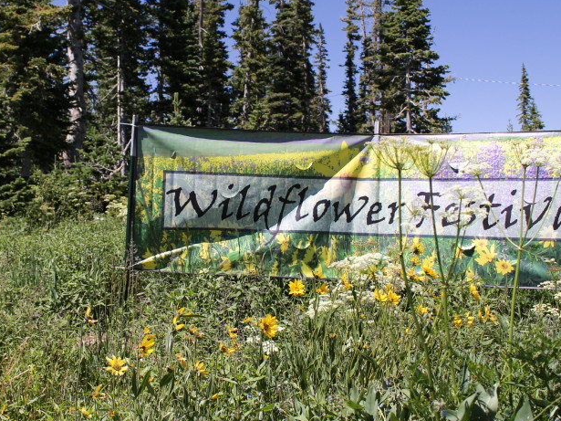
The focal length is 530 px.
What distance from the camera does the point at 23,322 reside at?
165 inches

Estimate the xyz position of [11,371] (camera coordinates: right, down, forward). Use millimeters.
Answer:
(-1698, 1015, 3223)

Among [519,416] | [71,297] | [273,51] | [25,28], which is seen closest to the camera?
[519,416]

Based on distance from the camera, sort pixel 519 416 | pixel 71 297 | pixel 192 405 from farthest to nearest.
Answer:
pixel 71 297 → pixel 192 405 → pixel 519 416

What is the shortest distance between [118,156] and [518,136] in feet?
39.9

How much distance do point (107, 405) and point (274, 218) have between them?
3.03 meters

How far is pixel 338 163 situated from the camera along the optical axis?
539 cm

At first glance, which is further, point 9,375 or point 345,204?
point 345,204

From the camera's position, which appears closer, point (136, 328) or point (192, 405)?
point (192, 405)

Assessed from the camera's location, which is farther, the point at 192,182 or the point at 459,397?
the point at 192,182

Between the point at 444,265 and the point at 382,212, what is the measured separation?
2.45ft

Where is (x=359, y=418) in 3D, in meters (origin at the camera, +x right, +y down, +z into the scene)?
(0.28, 0.76, 1.98)

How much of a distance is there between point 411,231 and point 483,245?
2.06 feet

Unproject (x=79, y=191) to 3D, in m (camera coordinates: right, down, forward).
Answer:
(-4.67, -0.44, 11.99)

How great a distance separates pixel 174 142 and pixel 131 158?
47 centimetres

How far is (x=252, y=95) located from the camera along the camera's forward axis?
41.9 metres

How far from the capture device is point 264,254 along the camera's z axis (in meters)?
5.23

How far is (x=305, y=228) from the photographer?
5.30 meters

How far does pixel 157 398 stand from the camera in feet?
7.88

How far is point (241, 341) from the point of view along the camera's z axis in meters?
3.72

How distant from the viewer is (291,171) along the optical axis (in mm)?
5380

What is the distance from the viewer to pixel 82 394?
2.97 metres

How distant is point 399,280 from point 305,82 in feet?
131
